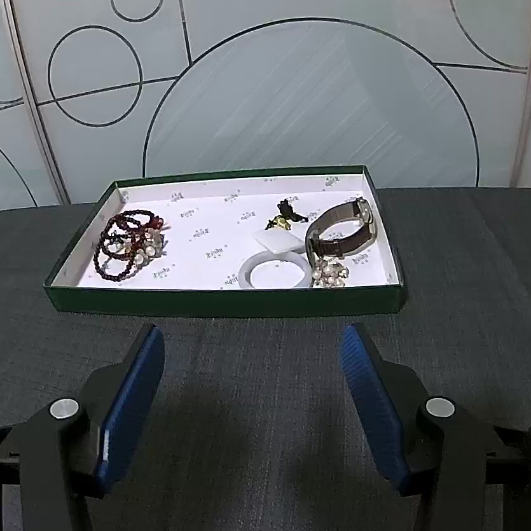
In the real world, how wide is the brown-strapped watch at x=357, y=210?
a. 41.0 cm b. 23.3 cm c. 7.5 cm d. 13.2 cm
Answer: c
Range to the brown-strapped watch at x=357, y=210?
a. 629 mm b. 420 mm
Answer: b
